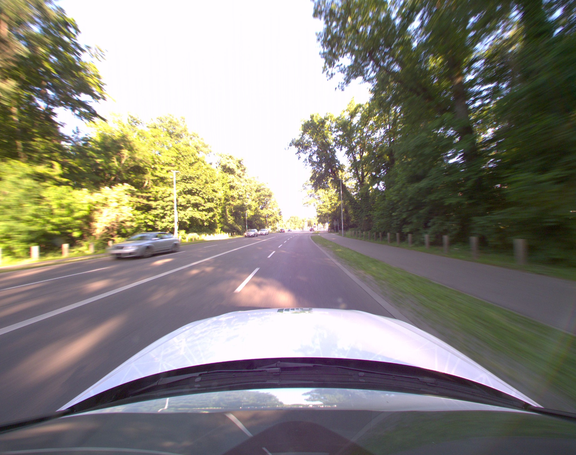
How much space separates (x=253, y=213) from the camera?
223 ft

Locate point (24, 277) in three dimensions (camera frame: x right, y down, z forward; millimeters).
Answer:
(-8647, 1647, 6974)

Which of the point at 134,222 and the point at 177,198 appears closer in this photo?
the point at 134,222

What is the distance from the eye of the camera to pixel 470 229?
36.6ft

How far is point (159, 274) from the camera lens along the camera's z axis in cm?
719

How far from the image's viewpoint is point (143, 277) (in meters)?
6.69

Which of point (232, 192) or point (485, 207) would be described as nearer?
point (485, 207)

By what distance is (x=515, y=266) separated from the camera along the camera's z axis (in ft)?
22.2

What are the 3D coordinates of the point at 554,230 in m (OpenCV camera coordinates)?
(9.06, 0.15, 7.45)

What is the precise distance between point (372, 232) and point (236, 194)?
42.4 meters

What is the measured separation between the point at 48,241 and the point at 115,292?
17043 mm

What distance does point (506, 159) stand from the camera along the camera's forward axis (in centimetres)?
860

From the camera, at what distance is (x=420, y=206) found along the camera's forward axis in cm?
1554

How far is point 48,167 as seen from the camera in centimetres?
1663

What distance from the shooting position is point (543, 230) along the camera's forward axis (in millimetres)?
7752

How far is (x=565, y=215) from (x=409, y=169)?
7.09 metres

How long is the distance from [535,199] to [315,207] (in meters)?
67.0

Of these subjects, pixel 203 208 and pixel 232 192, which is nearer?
pixel 203 208

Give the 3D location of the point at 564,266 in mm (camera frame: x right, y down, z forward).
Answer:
(7990, 1173, 6312)

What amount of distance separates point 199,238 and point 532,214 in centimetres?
3569

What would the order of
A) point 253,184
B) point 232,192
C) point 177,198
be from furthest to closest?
point 253,184, point 232,192, point 177,198

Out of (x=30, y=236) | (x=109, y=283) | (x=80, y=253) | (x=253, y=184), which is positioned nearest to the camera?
(x=109, y=283)

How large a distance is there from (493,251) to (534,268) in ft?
12.7
